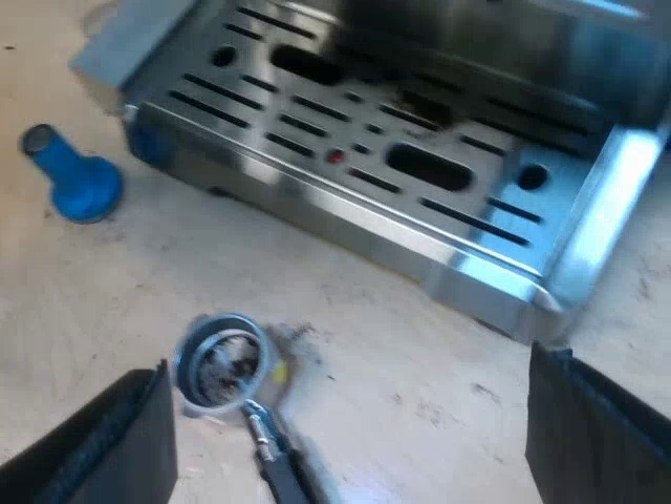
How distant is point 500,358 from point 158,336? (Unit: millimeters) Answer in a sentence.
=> Point 500,358 lies at a distance from point 158,336 of about 216 mm.
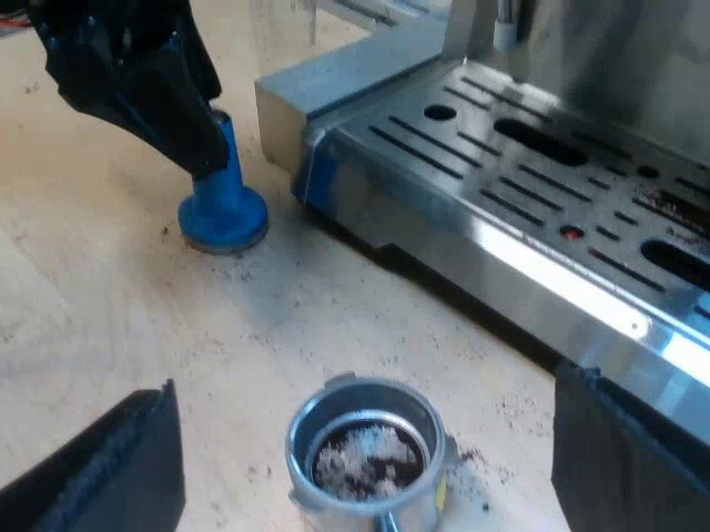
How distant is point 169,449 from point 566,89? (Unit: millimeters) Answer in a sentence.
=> Point 169,449 lies at a distance from point 566,89 of about 347 mm.
